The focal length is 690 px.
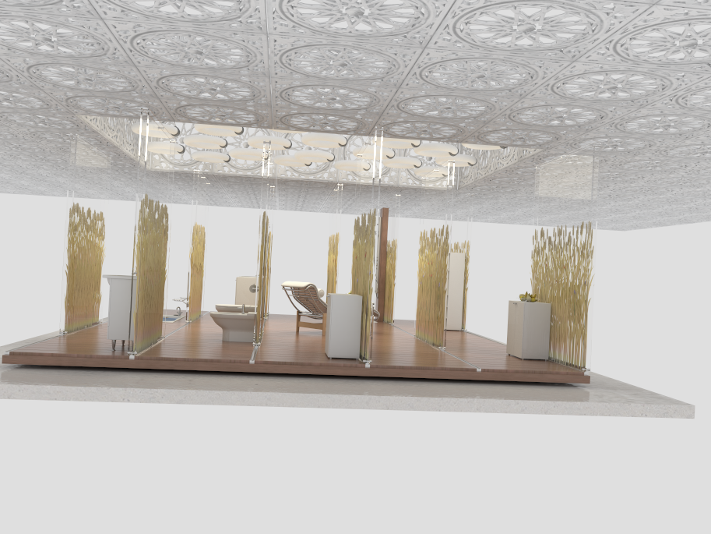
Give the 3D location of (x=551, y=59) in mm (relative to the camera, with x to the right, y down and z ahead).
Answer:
(1590, -1678, 5584)

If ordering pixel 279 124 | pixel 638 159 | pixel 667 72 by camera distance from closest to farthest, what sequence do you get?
pixel 667 72 → pixel 279 124 → pixel 638 159

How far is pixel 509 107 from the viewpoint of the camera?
720 cm

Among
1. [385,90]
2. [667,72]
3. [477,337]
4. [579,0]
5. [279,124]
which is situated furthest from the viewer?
[477,337]

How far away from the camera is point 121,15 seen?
5111 millimetres

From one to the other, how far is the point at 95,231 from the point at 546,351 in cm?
656

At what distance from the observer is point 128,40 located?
223 inches

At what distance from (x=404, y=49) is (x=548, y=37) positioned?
1.12 metres

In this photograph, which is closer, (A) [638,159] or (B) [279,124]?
(B) [279,124]

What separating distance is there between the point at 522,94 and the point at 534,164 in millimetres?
4020

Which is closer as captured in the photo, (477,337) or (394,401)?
(394,401)

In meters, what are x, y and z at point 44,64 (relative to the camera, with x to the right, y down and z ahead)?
(-2.91, -1.90, 6.50)

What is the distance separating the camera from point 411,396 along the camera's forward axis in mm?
6625

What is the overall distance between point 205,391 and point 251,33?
3.19 meters

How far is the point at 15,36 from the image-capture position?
5731mm

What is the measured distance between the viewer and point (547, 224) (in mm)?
9060

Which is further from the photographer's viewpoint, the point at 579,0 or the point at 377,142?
the point at 377,142

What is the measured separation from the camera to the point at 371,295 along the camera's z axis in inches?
301

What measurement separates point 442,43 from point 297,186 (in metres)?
9.78

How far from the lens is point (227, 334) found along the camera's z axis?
9.21 metres

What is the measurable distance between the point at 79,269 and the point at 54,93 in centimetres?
268

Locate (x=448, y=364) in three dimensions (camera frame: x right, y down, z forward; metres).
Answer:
(1.07, 1.12, 7.91)

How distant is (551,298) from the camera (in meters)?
8.80
